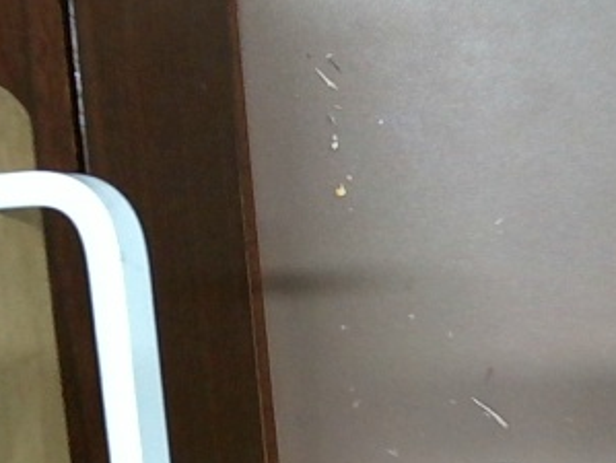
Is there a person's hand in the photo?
No, there isn't.
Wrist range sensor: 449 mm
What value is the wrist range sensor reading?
The wrist range sensor reads 449 mm.
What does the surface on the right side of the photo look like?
A greyish panel with scratches and specks.
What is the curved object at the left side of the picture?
A white handle.
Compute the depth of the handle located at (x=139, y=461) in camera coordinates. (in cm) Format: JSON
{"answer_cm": 16.4}
